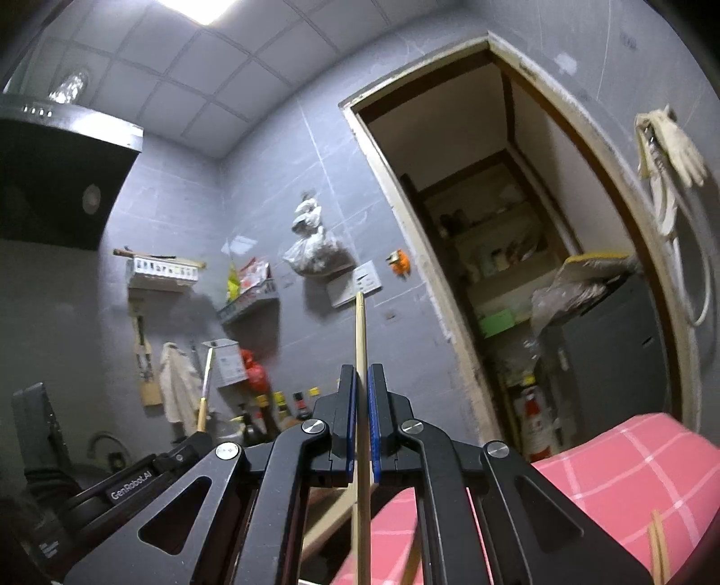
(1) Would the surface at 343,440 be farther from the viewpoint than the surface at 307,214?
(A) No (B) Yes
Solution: A
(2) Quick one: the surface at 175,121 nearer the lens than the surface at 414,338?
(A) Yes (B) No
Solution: B
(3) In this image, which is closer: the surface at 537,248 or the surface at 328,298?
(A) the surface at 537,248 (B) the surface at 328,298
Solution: B
